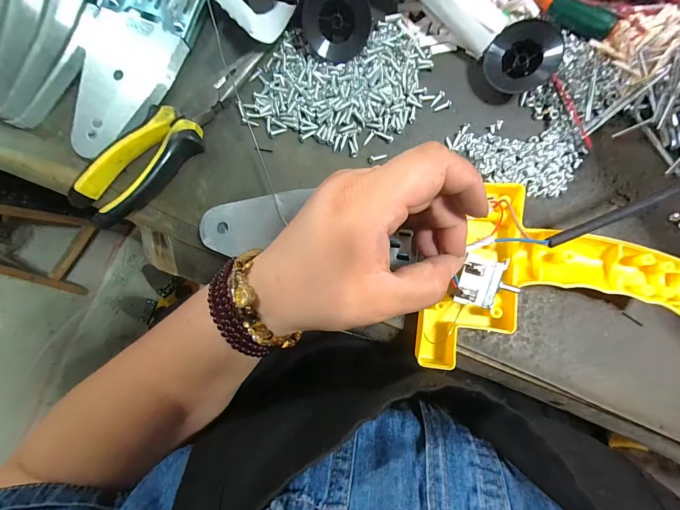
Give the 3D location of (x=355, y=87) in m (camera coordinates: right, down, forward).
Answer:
(0.012, -0.130, 0.243)

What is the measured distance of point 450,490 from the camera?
0.141m

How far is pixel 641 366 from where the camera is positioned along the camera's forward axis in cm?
21.7

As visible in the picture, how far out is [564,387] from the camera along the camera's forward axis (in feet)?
0.707

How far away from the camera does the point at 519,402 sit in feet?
0.813

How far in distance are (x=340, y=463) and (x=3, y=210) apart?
3.587 ft

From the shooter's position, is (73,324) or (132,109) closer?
(132,109)

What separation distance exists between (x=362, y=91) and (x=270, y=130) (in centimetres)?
7.7

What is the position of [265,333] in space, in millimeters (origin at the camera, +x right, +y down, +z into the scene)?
(-37, 39, 158)

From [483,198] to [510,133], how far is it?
0.132 metres

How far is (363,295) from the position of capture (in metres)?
0.147

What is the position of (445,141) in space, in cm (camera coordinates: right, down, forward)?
(8.2, -8.8, 24.3)

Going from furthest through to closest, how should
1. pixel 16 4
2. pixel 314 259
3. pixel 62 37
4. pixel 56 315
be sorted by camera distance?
pixel 56 315
pixel 62 37
pixel 16 4
pixel 314 259

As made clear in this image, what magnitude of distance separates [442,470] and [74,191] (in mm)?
293

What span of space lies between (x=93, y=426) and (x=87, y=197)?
0.160 metres

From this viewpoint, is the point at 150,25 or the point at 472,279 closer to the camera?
the point at 472,279

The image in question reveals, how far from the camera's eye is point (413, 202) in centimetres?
13.4

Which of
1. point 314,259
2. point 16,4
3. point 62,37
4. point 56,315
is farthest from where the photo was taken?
point 56,315

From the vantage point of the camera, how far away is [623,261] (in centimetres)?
20.7

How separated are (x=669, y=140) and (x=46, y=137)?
0.504 m

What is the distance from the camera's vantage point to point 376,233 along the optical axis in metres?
0.135

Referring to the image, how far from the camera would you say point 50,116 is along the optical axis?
0.268 meters

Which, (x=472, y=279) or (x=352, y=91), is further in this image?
(x=352, y=91)
